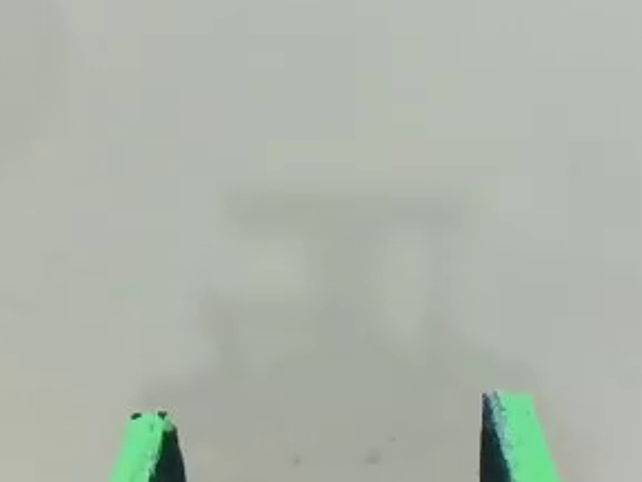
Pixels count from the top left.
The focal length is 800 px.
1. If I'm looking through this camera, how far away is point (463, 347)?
27.2 cm.
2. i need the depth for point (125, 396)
26.7 cm.
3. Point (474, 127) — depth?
27.3 cm.
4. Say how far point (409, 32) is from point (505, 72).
3.6 cm.
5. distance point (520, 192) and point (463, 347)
5.7 cm.
